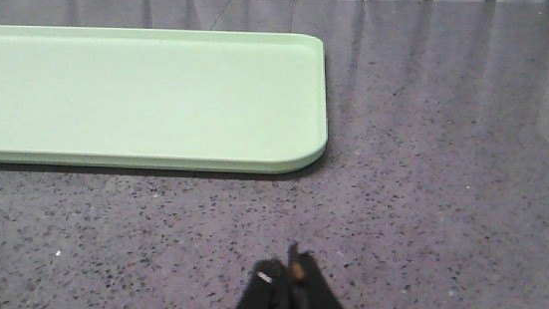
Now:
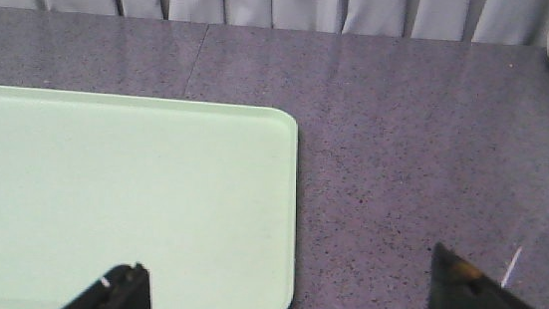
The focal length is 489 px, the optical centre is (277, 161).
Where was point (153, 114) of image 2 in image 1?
[177, 43]
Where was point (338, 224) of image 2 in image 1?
[371, 108]
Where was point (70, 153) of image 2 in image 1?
[93, 64]
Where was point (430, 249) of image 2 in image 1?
[475, 122]
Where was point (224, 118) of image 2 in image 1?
[248, 45]
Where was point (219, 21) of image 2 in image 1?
out of view
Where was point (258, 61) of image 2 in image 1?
[281, 17]
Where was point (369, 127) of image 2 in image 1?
[398, 50]
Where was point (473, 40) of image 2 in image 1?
[498, 0]
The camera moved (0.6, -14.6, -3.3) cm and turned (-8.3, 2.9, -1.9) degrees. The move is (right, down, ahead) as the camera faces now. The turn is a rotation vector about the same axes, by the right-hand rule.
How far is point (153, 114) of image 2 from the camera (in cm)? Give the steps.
Match in image 1: (177, 43)
Lens distortion: small
Corrected for the turn = (177, 43) rotated by (8.3, -2.9, 1.9) degrees = (151, -41)
Disparity in y = -41 − 114 = -155 px
Pixels from centre = -41 − 161 = -202 px
Depth = (focal length × move down − pixels from centre × move ahead) / disparity = (489 × (-14.6) − (-202) × (-3.3)) / (-155) = (-7139.4 − 666.6) / (-155) = -7806 / (-155) = 50.4 cm
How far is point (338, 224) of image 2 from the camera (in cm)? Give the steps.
Match in image 1: (371, 108)
Lens distortion: small
Corrected for the turn = (371, 108) rotated by (8.3, -2.9, 1.9) degrees = (351, 38)
Disparity in y = 38 − 224 = -186 px
Pixels from centre = 38 − 161 = -123 px
Depth = (focal length × move down − pixels from centre × move ahead) / disparity = (489 × (-14.6) − (-123) × (-3.3)) / (-186) = (-7139.4 − 405.9) / (-186) = -7545.3 / (-186) = 40.6 cm
